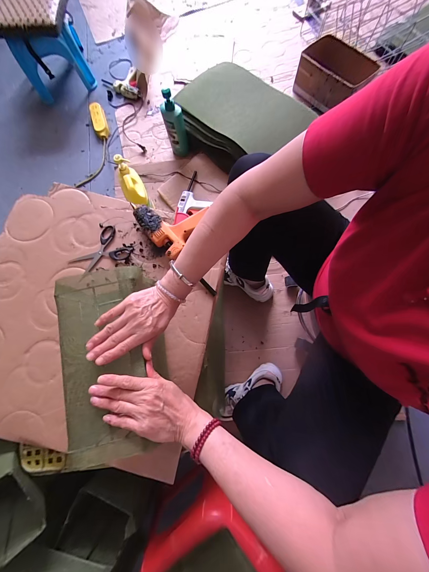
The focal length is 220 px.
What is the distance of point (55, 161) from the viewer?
98.9 cm

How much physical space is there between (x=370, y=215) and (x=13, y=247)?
733 mm

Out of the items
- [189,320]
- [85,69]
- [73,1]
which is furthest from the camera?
[73,1]

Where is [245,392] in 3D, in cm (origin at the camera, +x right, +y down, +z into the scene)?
(9.3, 31.8, 65.4)

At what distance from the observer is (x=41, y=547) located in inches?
18.70

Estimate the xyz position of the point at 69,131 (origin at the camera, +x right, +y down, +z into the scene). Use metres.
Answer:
(-0.699, -0.745, 1.057)

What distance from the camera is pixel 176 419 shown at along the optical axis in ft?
1.077

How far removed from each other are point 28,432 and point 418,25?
1.742 m

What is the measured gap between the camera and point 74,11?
1158mm

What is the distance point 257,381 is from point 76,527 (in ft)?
1.915

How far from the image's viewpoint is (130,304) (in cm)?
35.5

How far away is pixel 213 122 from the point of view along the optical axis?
2.735 ft

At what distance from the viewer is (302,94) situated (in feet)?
3.307

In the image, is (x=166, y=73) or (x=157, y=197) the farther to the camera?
(x=166, y=73)

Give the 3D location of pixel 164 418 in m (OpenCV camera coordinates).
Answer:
(-0.074, 0.195, 0.323)

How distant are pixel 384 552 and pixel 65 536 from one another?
700 millimetres

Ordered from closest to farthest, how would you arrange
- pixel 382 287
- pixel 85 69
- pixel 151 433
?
1. pixel 382 287
2. pixel 151 433
3. pixel 85 69

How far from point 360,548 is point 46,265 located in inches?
27.22

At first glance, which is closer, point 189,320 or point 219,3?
point 189,320

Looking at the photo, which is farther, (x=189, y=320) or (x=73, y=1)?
(x=73, y=1)

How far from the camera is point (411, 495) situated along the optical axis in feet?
0.671

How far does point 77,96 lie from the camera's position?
1081mm

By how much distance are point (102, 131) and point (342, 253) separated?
1.179 meters
